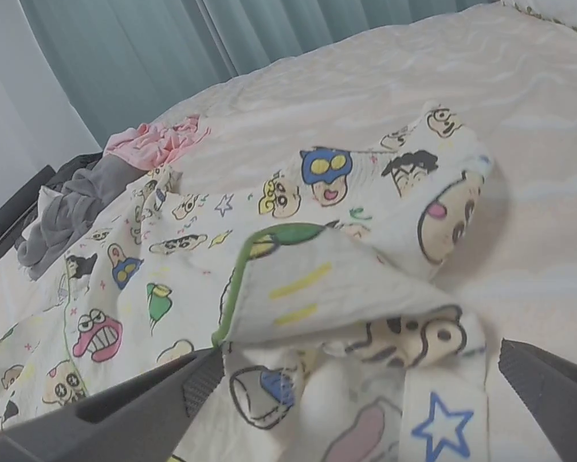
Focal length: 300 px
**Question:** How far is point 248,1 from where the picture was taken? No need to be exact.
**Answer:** 122 cm

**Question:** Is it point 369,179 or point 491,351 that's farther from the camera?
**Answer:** point 369,179

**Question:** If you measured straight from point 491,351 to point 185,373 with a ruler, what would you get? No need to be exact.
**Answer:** 11 cm

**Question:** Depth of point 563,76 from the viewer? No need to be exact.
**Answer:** 20 cm

